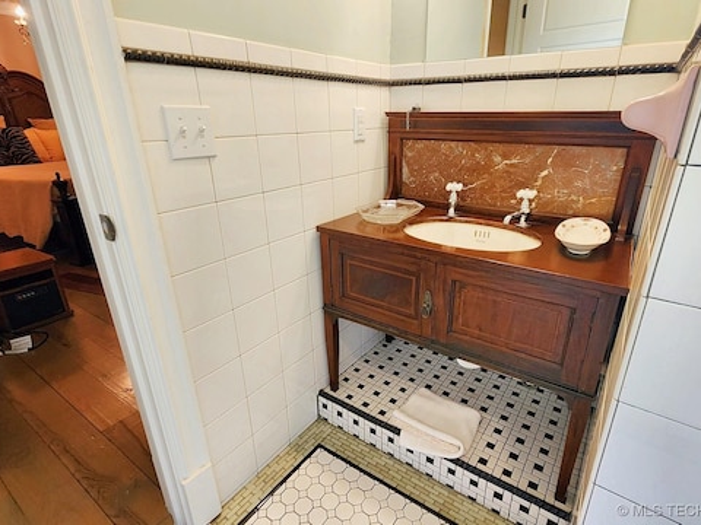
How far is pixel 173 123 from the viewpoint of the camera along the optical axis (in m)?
0.90

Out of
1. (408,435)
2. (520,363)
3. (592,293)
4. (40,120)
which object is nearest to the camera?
(592,293)

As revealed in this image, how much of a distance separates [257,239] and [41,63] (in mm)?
601

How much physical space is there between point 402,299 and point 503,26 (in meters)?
1.03

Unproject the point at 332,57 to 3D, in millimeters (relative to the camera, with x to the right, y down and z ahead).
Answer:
(-56, -682, 1260)

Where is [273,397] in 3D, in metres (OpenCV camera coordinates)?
(-0.27, 0.49, 1.38)

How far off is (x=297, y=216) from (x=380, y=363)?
34.3 inches

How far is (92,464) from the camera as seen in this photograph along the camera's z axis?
56.8 inches

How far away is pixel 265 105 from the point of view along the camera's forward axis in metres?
1.08

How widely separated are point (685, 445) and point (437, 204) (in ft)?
3.70

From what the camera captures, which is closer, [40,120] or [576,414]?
[576,414]

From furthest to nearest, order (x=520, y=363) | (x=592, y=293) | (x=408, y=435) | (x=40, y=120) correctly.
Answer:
1. (x=40, y=120)
2. (x=408, y=435)
3. (x=520, y=363)
4. (x=592, y=293)

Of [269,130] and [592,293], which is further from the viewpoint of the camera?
[269,130]

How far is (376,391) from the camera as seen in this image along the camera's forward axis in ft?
5.22

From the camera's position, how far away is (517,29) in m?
1.27

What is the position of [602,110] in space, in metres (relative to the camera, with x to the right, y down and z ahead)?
(0.82, -0.50, 1.17)

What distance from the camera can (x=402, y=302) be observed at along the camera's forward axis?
48.6 inches

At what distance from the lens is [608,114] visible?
3.65 ft

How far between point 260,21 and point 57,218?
10.1 ft

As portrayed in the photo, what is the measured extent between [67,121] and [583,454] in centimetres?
170

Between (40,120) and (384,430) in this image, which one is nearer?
(384,430)

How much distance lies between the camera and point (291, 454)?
147cm

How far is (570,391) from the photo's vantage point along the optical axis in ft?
3.20
